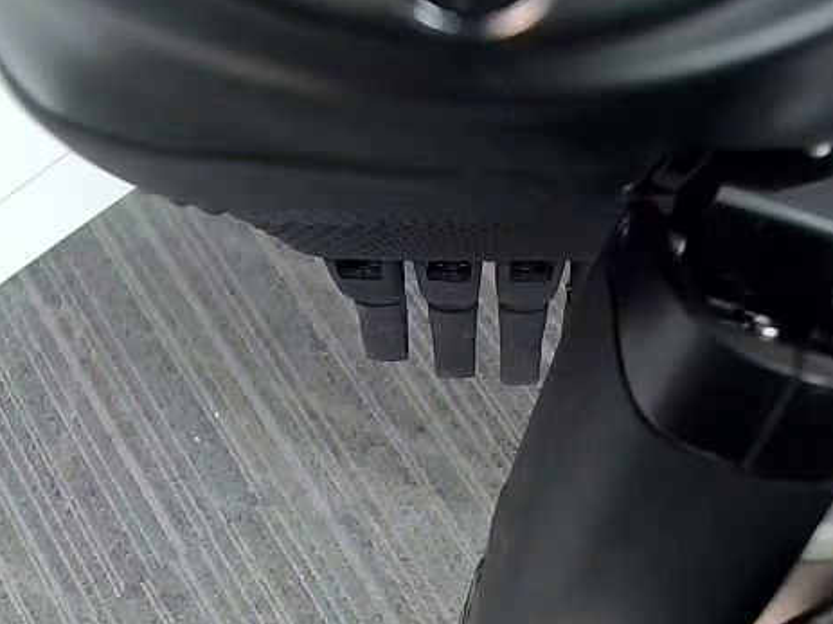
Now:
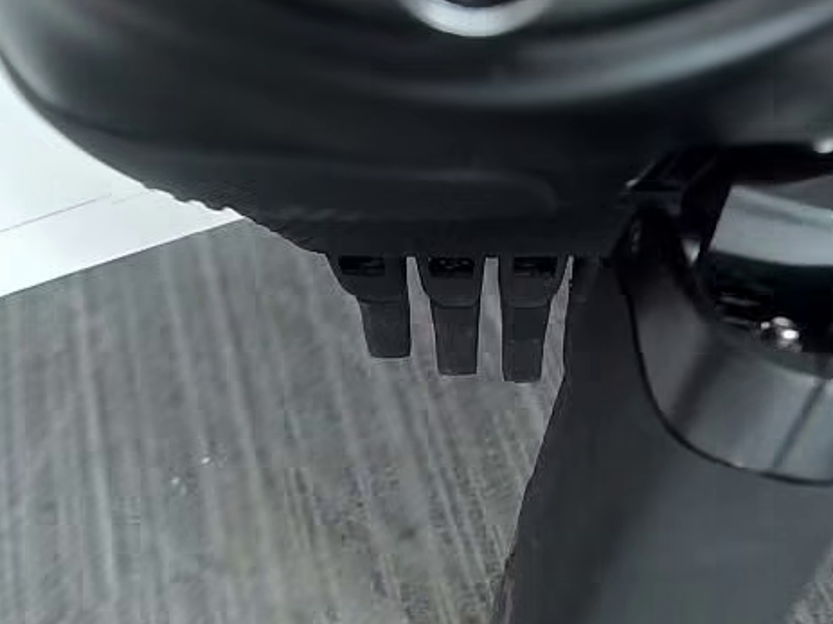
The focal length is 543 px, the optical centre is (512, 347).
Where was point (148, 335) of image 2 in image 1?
[118, 313]
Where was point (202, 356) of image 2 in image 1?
[178, 321]
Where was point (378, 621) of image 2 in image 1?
[417, 506]
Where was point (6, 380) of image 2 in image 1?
[1, 390]
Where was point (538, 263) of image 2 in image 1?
on the gripper
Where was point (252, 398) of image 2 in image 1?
[240, 347]
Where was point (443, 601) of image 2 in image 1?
[468, 477]
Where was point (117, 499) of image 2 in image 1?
[150, 467]
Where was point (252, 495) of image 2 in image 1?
[271, 433]
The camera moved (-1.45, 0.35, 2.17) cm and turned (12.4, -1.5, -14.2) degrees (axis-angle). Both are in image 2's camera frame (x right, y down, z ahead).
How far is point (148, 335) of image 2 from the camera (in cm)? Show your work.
Same point in image 1: (118, 313)
Lens distortion: small
With the camera's turn undone = (118, 313) rotated by (-12.4, 1.5, 14.2) degrees = (148, 337)
Parallax in y = 337 − 335 = 2 px, too small to triangulate
Depth ≈ 62.8 cm
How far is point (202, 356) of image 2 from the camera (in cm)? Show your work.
Same point in image 1: (178, 321)
Lens distortion: small
With the camera's turn undone = (178, 321) rotated by (-12.4, 1.5, 14.2) degrees = (200, 359)
Parallax in y = 359 − 356 = 3 px, too small to triangulate
Depth ≈ 61.6 cm
